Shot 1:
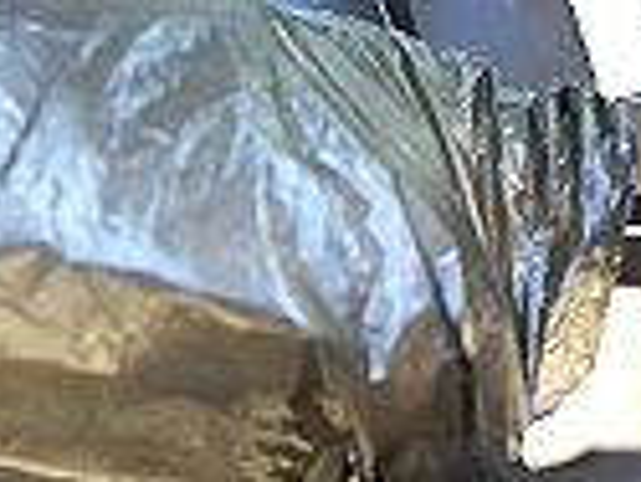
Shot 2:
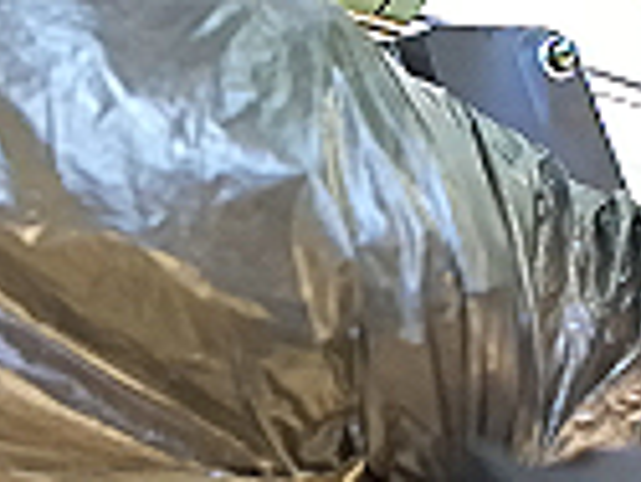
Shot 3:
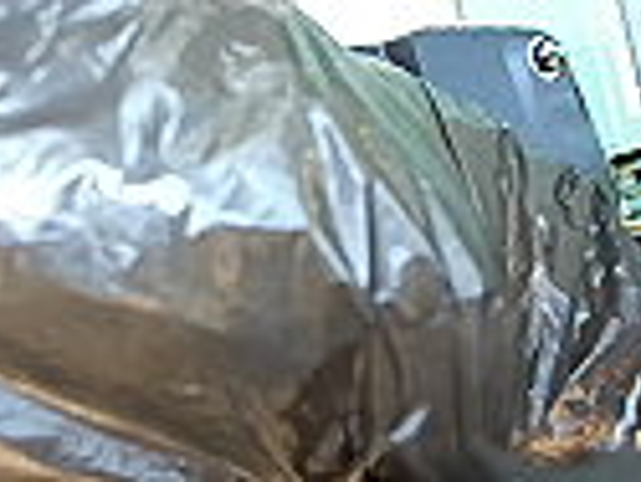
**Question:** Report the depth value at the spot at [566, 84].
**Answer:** ~60 centimetres

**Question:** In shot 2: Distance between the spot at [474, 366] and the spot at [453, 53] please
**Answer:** ~52 centimetres

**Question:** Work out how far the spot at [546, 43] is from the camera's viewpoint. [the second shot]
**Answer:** ~58 centimetres

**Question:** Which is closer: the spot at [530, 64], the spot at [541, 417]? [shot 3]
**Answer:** The spot at [541, 417]

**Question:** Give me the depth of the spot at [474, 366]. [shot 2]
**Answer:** ~13 centimetres

